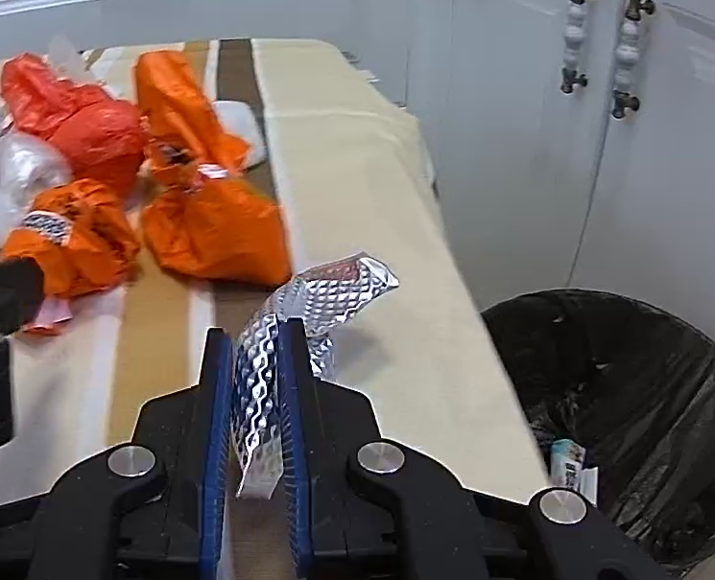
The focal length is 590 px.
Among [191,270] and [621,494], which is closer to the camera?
[191,270]

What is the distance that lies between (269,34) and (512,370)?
55.2 cm

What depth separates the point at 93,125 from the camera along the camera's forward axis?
0.723ft

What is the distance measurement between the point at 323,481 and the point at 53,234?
0.432 feet

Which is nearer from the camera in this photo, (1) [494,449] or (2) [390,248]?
(1) [494,449]

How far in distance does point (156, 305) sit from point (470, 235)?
721 millimetres

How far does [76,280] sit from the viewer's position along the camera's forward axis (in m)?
0.175

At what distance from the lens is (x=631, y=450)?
44.6 cm

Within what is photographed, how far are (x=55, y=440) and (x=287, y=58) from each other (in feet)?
1.235

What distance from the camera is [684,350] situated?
0.451m

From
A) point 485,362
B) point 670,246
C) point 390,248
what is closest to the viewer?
point 485,362

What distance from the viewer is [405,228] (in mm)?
238

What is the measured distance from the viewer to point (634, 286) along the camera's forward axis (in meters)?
0.550

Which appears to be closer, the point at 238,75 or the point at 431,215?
the point at 431,215

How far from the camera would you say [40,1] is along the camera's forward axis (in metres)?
0.611

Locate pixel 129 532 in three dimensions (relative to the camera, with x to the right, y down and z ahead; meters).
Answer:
(-0.028, 0.033, 0.068)

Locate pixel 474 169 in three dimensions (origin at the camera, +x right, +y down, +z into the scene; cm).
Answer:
(16.9, -16.6, 81.6)

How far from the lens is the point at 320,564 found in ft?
0.229

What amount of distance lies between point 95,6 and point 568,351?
2.253 ft

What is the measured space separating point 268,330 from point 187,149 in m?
0.087

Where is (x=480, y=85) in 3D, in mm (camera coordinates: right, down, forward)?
(171, -266, 745)

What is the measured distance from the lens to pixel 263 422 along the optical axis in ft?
0.413

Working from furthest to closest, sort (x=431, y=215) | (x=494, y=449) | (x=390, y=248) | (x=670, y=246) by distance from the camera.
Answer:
(x=670, y=246)
(x=431, y=215)
(x=390, y=248)
(x=494, y=449)
